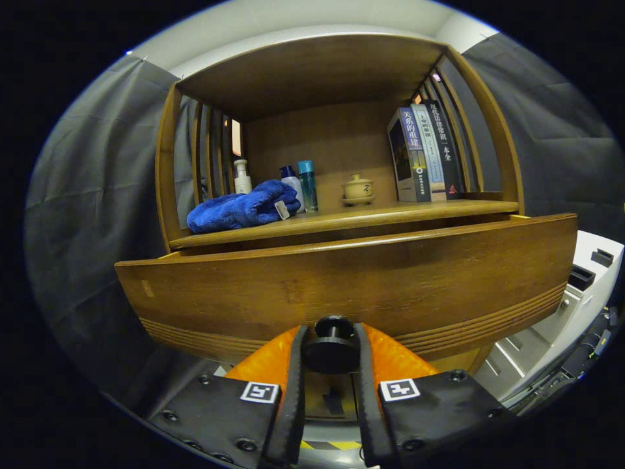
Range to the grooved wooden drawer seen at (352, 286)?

The camera is 0.14 m from the grooved wooden drawer seen at (352, 286).

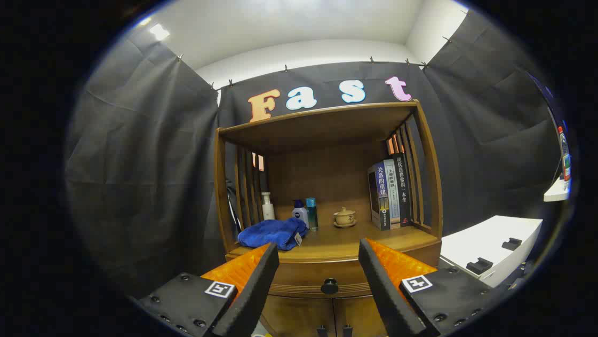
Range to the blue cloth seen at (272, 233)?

The camera is 0.46 m from the blue cloth seen at (272, 233).

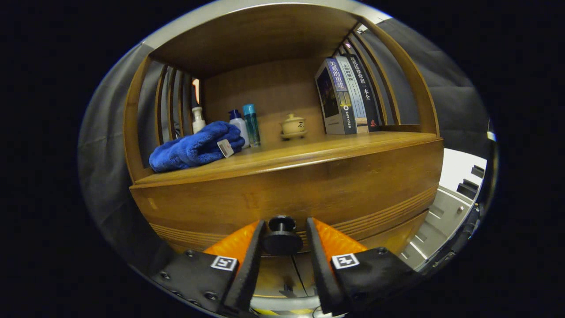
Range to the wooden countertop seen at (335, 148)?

The camera is 0.15 m from the wooden countertop seen at (335, 148).

